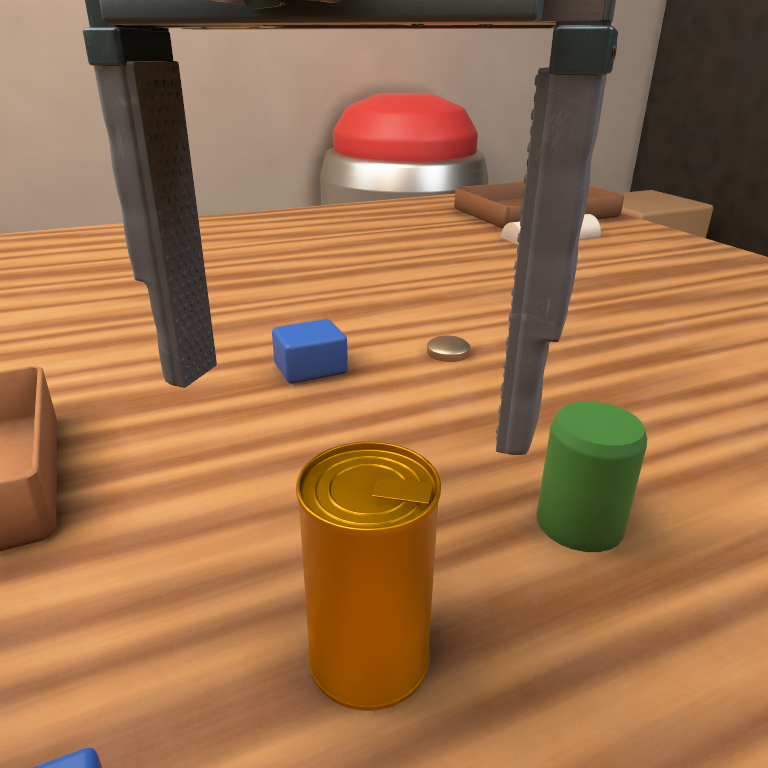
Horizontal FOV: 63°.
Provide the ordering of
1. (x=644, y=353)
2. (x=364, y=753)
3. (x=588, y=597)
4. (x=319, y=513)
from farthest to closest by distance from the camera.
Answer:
(x=644, y=353), (x=588, y=597), (x=364, y=753), (x=319, y=513)

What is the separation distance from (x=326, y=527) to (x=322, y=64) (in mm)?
1688

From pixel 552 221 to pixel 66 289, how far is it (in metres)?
0.760

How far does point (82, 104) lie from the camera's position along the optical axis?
147.7 centimetres

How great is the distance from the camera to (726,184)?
194.6cm

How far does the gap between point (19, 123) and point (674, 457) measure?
5.184 ft

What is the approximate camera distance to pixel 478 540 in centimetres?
39.3

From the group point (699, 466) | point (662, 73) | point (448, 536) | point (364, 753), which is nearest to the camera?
point (364, 753)

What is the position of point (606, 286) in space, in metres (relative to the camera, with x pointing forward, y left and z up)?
(0.817, -0.291, 0.128)

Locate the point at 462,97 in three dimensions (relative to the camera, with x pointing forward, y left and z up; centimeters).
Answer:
(186.6, -23.5, 85.6)

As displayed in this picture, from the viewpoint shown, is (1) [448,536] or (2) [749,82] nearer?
(1) [448,536]

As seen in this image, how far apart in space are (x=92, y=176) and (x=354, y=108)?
685 mm

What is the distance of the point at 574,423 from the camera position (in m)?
0.371

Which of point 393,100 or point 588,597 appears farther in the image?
point 393,100

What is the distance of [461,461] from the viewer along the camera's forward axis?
0.468 meters

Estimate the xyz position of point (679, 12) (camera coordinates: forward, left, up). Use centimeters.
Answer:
(198.0, -93.7, 117.8)

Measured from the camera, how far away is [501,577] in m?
0.366

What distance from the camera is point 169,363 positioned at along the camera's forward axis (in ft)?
0.830

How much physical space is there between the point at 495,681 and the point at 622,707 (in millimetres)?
59

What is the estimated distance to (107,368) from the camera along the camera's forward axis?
1.956ft

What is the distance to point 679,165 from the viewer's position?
2086 mm

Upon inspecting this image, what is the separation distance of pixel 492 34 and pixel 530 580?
186.0 cm

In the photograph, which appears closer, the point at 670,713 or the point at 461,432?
the point at 670,713
